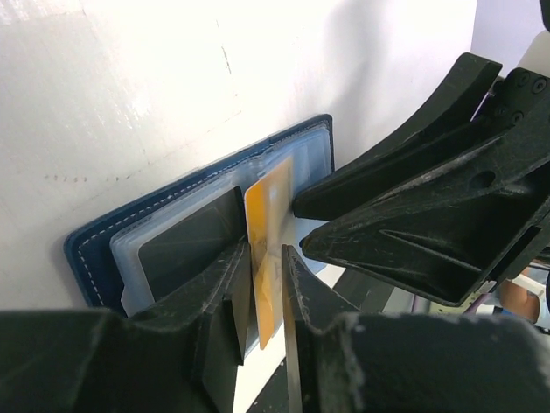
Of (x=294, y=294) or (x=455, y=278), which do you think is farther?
(x=455, y=278)

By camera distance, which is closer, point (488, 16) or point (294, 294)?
point (294, 294)

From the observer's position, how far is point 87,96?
3.88 inches

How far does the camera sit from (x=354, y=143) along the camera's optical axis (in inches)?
9.83

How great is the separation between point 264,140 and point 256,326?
97 millimetres

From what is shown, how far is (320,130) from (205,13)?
92 mm

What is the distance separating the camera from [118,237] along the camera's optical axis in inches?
4.31

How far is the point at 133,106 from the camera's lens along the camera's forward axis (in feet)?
0.362

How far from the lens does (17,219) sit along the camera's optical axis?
0.091 meters

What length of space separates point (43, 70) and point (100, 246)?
2.04 inches

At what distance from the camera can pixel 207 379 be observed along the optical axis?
2.47 inches

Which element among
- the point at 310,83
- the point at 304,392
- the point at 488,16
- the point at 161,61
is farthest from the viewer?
the point at 488,16

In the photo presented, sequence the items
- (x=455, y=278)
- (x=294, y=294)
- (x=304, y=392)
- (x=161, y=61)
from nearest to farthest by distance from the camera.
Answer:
(x=304, y=392), (x=294, y=294), (x=161, y=61), (x=455, y=278)

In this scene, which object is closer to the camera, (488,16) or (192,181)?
(192,181)

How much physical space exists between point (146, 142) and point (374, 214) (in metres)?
0.097

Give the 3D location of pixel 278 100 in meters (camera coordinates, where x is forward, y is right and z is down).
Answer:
(0.168, 0.002, -0.052)

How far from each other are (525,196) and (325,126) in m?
0.107

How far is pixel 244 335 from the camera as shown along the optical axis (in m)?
0.118

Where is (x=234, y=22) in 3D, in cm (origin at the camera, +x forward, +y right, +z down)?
(13.6, -1.6, -7.3)

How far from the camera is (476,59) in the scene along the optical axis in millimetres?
168

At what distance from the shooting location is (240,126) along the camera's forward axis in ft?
0.497

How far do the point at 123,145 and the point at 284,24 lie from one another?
0.322 ft

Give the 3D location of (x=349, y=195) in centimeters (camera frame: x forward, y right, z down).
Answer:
(18.7, 4.1, -0.6)
